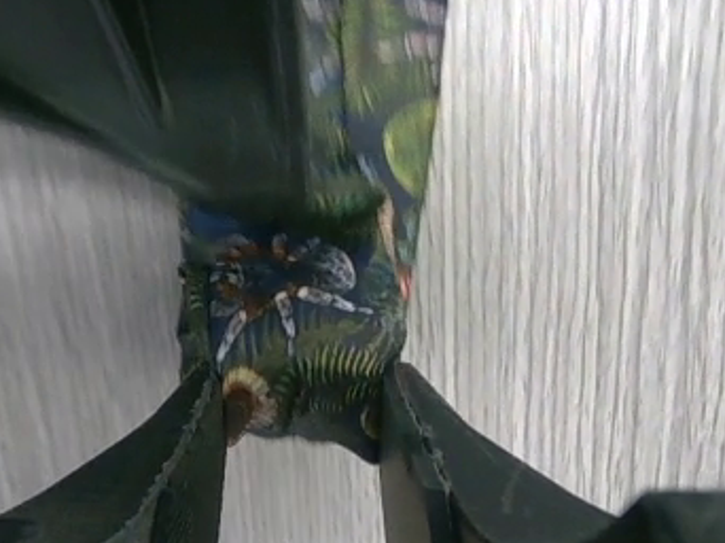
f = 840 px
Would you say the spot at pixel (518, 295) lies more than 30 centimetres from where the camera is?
no
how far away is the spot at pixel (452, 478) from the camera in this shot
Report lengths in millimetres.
92 millimetres
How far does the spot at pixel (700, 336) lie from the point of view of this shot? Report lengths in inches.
7.2 inches
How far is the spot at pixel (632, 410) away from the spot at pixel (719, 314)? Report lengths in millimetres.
28 millimetres
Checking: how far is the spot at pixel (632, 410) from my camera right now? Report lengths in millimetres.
188 millimetres
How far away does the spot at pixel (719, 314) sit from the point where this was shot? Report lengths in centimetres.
18.2 centimetres
